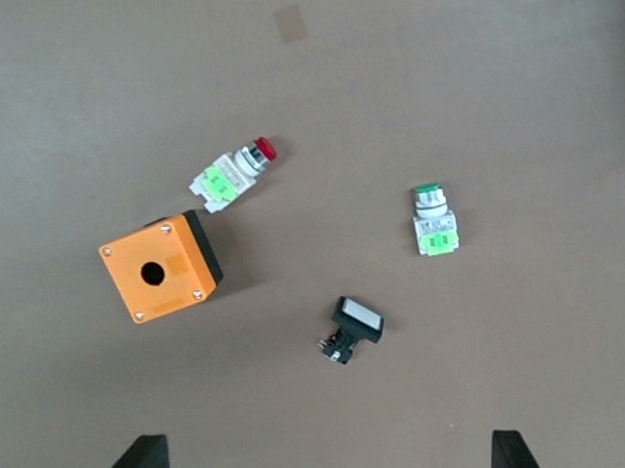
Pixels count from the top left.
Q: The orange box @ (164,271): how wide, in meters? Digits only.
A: 0.089
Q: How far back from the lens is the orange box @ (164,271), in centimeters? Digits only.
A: 48.1
